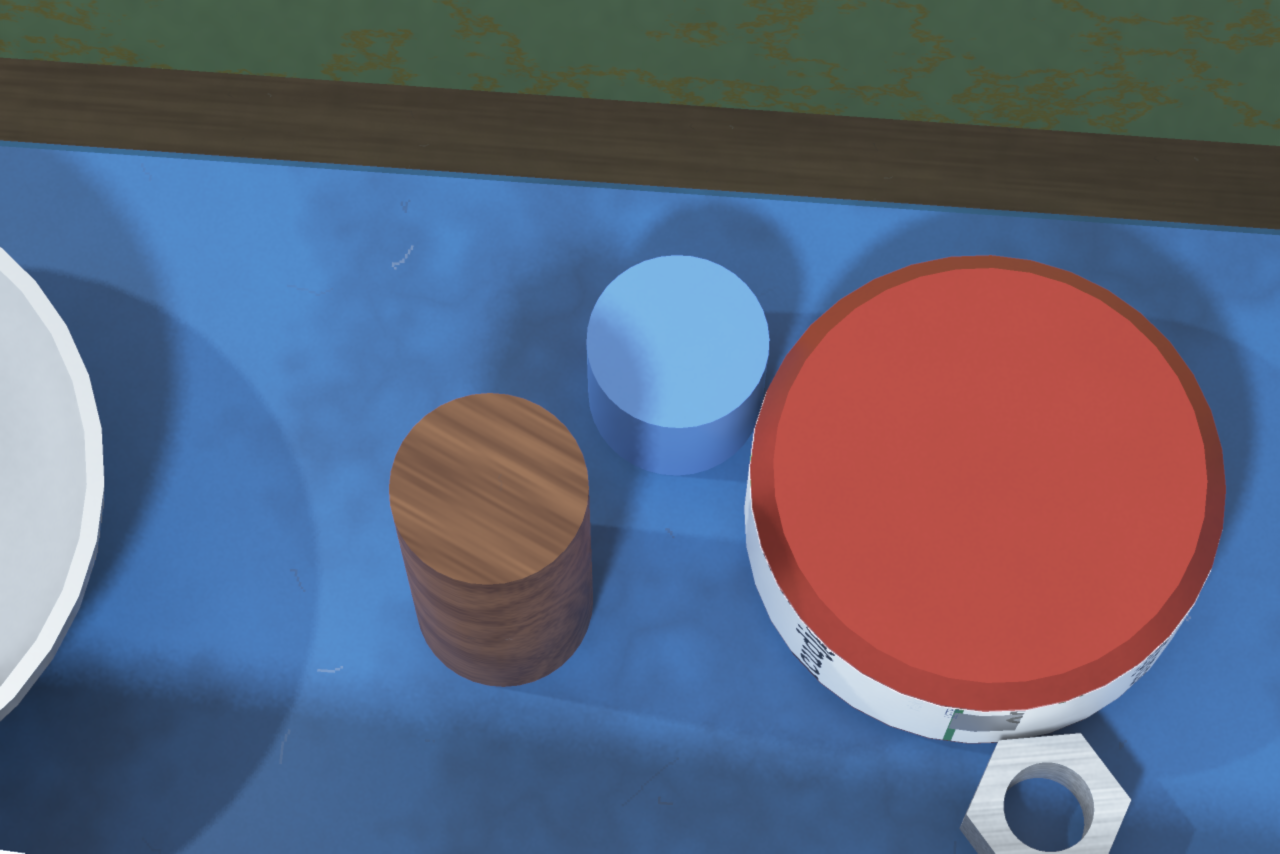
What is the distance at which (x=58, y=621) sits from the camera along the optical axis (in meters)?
0.564

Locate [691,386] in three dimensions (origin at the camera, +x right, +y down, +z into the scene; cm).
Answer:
(0.9, -0.7, 59.6)

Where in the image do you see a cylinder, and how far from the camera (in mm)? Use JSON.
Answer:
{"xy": [495, 537], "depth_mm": 543}

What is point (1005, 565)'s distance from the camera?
58.0cm

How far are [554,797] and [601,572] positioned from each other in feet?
0.142

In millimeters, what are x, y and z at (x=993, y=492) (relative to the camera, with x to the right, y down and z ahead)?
(63, 12, 585)

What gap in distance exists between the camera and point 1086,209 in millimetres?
1455

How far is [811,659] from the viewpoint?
0.597m

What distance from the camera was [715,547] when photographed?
618mm

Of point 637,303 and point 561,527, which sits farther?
point 637,303

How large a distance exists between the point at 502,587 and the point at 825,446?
0.075m

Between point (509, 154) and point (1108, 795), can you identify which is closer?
point (1108, 795)

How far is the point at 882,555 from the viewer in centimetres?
58.1

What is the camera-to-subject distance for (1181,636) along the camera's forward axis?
0.613 meters

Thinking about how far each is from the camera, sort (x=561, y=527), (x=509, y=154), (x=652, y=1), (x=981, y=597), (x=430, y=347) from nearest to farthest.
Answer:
1. (x=561, y=527)
2. (x=981, y=597)
3. (x=430, y=347)
4. (x=652, y=1)
5. (x=509, y=154)

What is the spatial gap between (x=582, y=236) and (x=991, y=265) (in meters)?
0.084

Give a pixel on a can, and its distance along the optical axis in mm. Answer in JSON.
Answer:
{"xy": [982, 498], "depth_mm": 584}

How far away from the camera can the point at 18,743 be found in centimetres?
60.6

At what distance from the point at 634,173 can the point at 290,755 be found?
87.3 centimetres
